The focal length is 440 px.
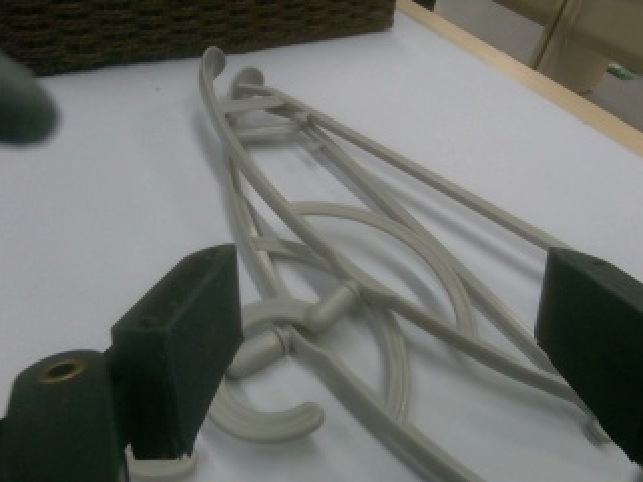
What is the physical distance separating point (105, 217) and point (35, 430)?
0.222 metres

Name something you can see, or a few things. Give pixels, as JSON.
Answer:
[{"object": "tangled hangers", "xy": [346, 252]}]

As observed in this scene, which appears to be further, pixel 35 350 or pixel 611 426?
pixel 35 350

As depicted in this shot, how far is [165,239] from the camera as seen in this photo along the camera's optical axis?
246mm

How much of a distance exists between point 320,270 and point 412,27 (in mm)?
396

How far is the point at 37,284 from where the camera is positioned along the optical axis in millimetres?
219

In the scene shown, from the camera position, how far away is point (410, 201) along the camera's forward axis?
288mm

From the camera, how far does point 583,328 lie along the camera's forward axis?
0.082 m

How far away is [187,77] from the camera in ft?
1.224

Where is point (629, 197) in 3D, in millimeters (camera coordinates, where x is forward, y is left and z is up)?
(316, -235, 33)

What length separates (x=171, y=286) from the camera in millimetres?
80

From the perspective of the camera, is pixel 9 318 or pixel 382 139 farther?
pixel 382 139

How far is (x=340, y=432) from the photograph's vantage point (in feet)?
0.594

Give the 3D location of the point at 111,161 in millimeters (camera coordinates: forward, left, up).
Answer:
(289, 134, 51)

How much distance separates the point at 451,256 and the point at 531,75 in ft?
1.178

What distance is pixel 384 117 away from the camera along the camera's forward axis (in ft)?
1.177

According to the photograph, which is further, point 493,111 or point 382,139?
point 493,111

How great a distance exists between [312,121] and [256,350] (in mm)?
190
